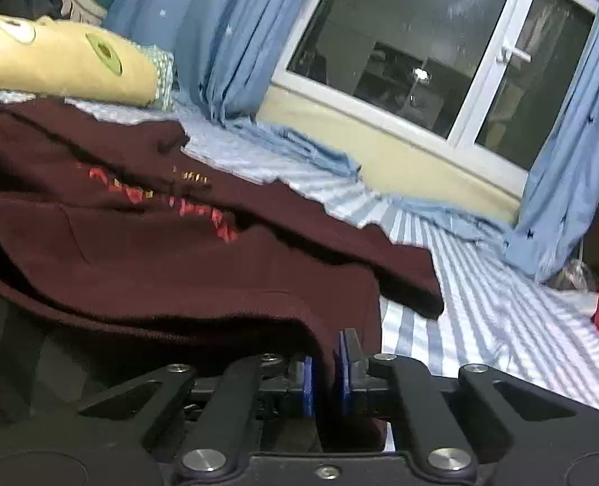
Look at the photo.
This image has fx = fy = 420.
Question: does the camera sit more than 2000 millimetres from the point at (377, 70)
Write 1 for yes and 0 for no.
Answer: 0

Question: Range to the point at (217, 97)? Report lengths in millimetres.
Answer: 1475 millimetres.

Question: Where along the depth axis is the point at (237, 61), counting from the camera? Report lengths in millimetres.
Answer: 1456 millimetres.

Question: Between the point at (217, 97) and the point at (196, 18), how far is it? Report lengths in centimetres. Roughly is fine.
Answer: 45 centimetres.

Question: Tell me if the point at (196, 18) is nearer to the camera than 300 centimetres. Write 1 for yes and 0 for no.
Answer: 1

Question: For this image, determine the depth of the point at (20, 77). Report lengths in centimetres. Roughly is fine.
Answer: 63 centimetres.

